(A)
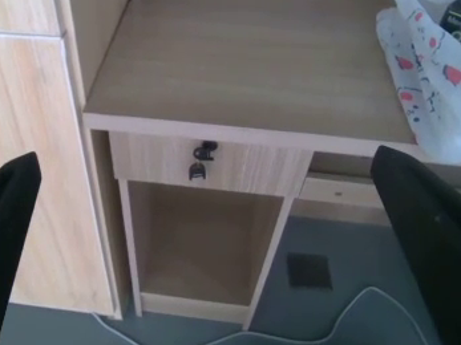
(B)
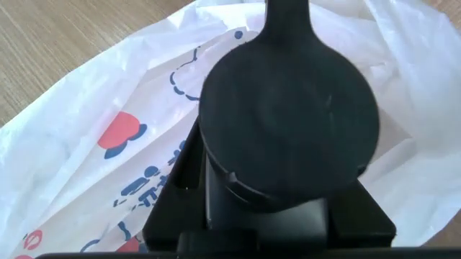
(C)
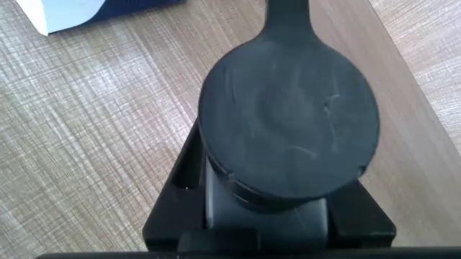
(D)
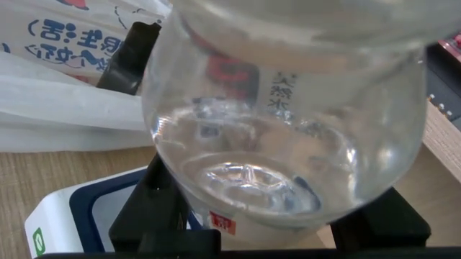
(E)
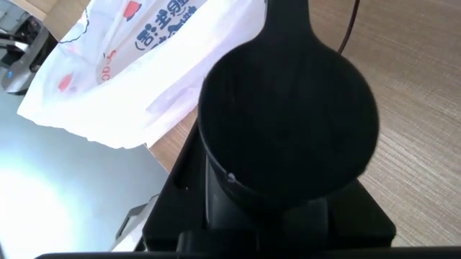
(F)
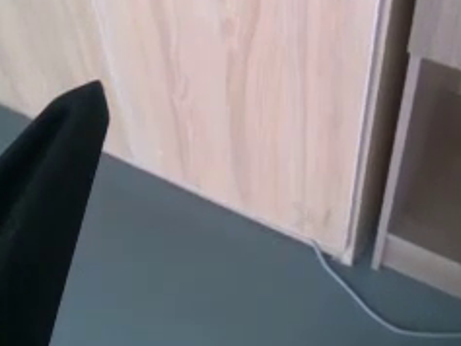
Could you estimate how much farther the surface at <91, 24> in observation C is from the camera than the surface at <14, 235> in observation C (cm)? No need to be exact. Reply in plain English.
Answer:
Around 4 cm deeper.
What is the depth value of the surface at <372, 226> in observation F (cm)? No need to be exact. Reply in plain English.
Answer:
Estimated at 102 cm.
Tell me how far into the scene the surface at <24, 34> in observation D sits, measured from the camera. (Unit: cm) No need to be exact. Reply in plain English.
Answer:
The depth is 24 cm.
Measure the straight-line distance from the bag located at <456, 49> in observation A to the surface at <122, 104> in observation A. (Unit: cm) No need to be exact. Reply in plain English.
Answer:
Just about 37 cm.
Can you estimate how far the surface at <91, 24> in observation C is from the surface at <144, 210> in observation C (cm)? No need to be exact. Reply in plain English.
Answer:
I'd say 13 cm.
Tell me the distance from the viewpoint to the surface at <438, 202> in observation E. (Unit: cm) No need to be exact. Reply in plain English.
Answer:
Estimated at 22 cm.
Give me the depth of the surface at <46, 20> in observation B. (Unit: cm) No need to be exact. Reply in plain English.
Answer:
Depth: 22 cm.
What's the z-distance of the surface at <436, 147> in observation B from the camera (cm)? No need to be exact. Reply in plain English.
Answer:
It's about 19 cm away.
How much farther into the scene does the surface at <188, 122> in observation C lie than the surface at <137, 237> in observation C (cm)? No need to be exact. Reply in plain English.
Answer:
About 3 cm further away.
